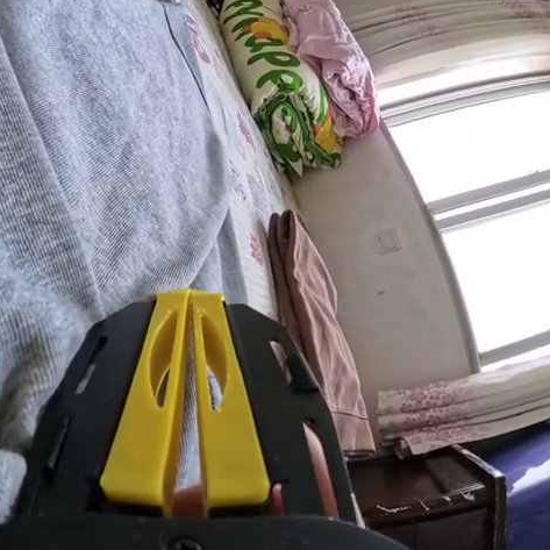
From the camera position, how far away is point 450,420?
1031 millimetres

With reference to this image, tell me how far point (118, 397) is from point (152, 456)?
0.02 metres

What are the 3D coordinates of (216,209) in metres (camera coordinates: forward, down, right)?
(0.284, -0.058, -0.050)

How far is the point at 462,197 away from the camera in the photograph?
1.60m

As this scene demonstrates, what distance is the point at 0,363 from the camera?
2.73 inches

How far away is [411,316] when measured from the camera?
4.701ft

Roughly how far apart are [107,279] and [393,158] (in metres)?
1.71

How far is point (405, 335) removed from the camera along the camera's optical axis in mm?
1418

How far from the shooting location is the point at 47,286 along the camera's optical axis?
98 mm

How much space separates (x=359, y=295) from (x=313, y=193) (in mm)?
561

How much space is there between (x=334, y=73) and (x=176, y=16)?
3.416 feet

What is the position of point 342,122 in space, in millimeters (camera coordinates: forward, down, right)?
(1474, -704, 339)

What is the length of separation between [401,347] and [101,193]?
146.3 centimetres

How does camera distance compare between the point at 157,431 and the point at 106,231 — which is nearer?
the point at 157,431

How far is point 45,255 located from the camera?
9.7 centimetres

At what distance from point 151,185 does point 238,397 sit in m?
0.15

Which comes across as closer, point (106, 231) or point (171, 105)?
point (106, 231)

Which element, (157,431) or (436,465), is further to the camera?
(436,465)

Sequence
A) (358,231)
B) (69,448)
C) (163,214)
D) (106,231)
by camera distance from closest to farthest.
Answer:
(69,448)
(106,231)
(163,214)
(358,231)

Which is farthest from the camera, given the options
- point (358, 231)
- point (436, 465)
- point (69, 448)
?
point (358, 231)

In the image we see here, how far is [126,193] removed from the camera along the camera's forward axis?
0.525ft

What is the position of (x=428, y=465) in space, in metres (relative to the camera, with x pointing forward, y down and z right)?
(0.833, 0.531, 0.480)

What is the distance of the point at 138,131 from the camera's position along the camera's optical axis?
182 mm
